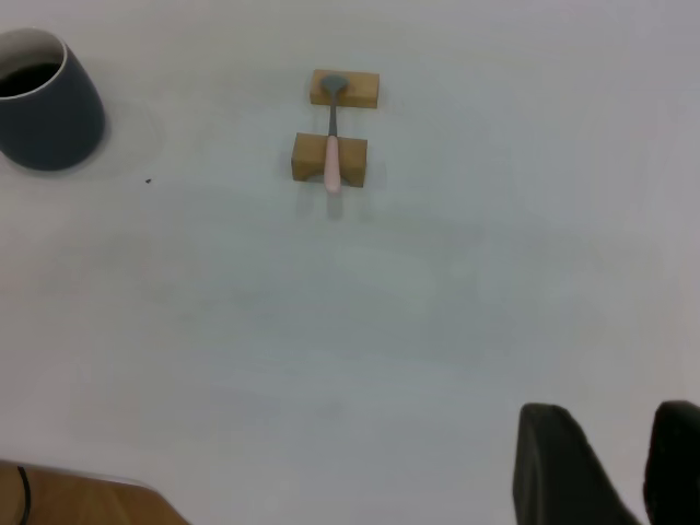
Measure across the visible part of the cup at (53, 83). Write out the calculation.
Actual size ≈ 9.2 cm
Edge pixels: (53, 35), (53, 171)
Apparent size = 171 - 35 = 136 px
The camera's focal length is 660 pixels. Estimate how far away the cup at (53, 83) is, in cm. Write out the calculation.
Depth = focal length * actual size / apparent size = 660 * 9.2 / 136 = 44.6 cm
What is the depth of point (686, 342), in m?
0.43
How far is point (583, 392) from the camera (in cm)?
41.0
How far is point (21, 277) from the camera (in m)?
0.44
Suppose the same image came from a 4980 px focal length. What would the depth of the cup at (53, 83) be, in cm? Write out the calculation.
Depth = focal length * actual size / apparent size = 4980 * 9.2 / 136 = 336.9 cm
